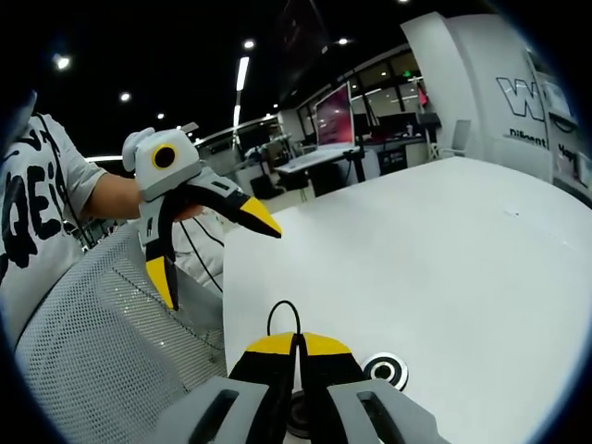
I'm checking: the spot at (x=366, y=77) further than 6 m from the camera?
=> Nope.
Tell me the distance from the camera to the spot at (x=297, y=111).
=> Somewhere near 4.03 m.
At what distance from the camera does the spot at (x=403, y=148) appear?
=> About 1.65 m from the camera.
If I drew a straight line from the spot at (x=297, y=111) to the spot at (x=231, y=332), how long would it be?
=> approx 4.90 m
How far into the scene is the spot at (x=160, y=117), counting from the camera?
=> The depth is 2.48 m.
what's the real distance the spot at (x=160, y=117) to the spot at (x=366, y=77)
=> About 3.84 m, straight-line.
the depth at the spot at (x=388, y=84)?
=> Around 2.26 m.
